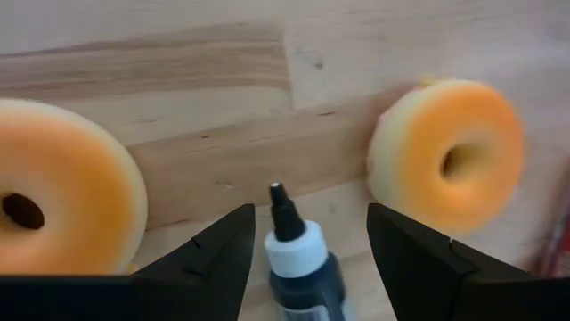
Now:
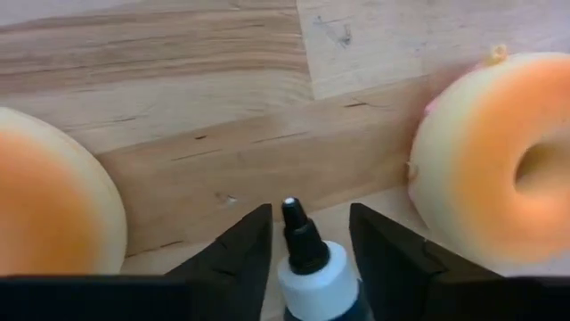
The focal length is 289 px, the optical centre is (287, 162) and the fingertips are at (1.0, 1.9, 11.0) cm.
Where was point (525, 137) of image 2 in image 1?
[448, 141]
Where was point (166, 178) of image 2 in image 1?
[178, 167]
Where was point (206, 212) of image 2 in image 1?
[208, 196]
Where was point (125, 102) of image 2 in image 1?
[150, 106]
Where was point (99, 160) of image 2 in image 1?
[128, 151]
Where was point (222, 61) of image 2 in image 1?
[225, 78]
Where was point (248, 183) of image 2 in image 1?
[243, 173]
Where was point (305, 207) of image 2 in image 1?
[288, 191]
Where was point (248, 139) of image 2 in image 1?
[242, 139]
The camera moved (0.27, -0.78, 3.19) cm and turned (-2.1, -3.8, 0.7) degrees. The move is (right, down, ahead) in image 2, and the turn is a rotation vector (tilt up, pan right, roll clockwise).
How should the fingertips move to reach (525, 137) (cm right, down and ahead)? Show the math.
Match in image 1: (448, 141)
Lens distortion: small
Without the rotation = (448, 141) rotated by (2.1, 3.8, -0.7) degrees = (474, 127)
Shift in x = 474 − 525 = -51 px
Pixels from centre = 474 − 287 = 187 px
Depth = (focal length × move right − pixels from centre × move ahead) ÷ shift = (289 × 0.27 − 187 × 3.19) ÷ (-51) = (78.03 − 596.53) ÷ (-51) = -518.5 ÷ (-51) = 10.2 cm
Right of the camera = (x − centre x) × depth ÷ focal length = (525 − 287) × 10.2 ÷ 289 = 8.4 cm
Down from the camera = (y − centre y) × depth ÷ focal length = (137 − 162) × 10.2 ÷ 289 = -0.9 cm
Offset = (right, down, depth) − fingertips = (8.4, -0.9, 10.2) − (1.0, 1.9, 11.0) = (7.4, -2.8, -0.8) cm
Between the fingers? no
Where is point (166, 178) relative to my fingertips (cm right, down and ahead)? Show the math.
Match in image 1: (178, 167)
Lens distortion: small
Without the rotation = (178, 167) rotated by (2.1, 3.8, -0.7) degrees = (199, 158)
Shift in x = 199 − 166 = 33 px
Pixels from centre = 199 − 287 = -88 px
Depth = (focal length × move right − pixels from centre × move ahead) ÷ shift = (289 × 0.27 − (-88) × 3.19) ÷ 33 = (78.03 − (-280.72)) ÷ 33 = 358.75 ÷ 33 = 10.9 cm
Right of the camera = (x − centre x) × depth ÷ focal length = (166 − 287) × 10.9 ÷ 289 = -4.6 cm
Down from the camera = (y − centre y) × depth ÷ focal length = (178 − 162) × 10.9 ÷ 289 = 0.6 cm
Offset = (right, down, depth) − fingertips = (-4.6, 0.6, 10.9) − (1.0, 1.9, 11.0) = (-5.6, -1.3, -0.1) cm
Between the fingers? no
